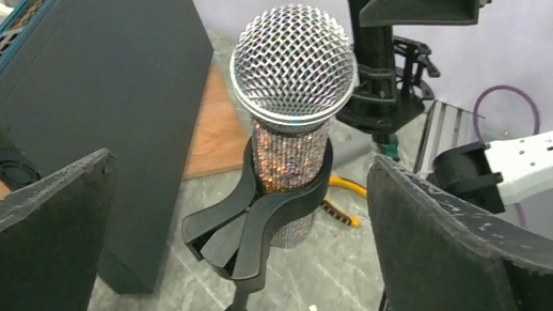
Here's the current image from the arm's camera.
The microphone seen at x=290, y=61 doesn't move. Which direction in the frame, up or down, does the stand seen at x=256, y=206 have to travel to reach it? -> Up
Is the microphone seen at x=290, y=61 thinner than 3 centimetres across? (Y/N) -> N
